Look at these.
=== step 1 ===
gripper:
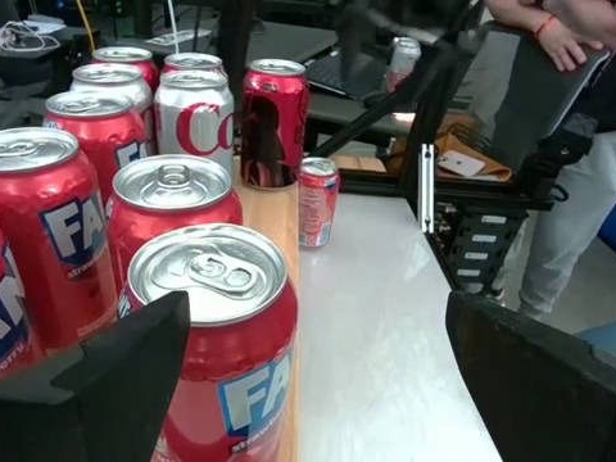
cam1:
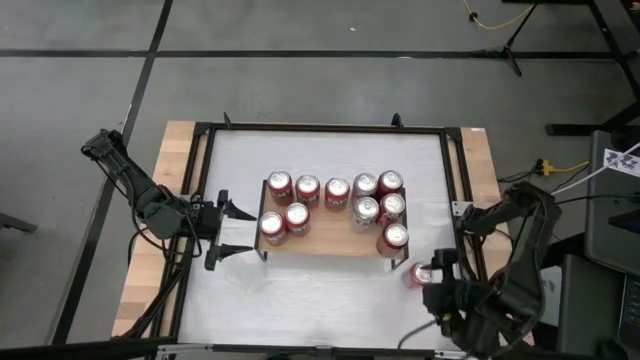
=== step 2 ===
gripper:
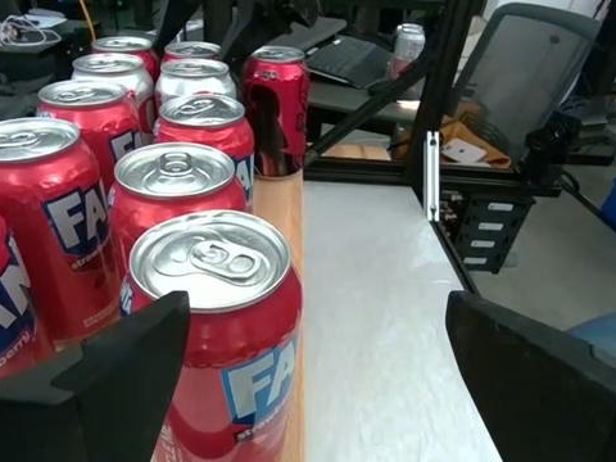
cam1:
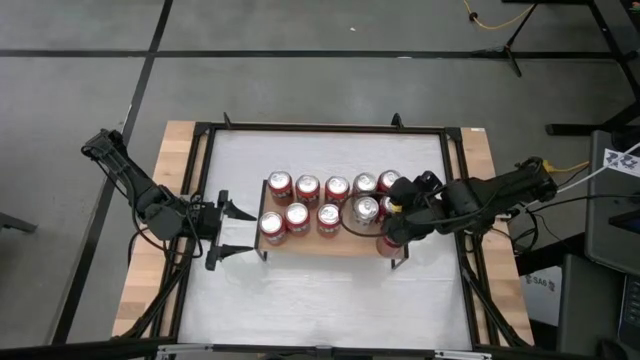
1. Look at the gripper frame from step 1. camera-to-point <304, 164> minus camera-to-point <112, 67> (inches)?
about 9.8 inches
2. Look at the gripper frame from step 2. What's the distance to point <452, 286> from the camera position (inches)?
about 22.4 inches
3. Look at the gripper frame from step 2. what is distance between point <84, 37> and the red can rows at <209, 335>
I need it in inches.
about 105.3 inches
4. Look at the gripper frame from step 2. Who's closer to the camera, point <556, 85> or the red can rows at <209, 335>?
the red can rows at <209, 335>
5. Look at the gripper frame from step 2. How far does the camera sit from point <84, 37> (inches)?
about 87.7 inches
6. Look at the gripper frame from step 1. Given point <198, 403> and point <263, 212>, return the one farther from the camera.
point <263, 212>
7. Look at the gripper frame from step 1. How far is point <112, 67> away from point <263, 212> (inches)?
about 7.2 inches
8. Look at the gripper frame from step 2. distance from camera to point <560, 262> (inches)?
about 89.9 inches
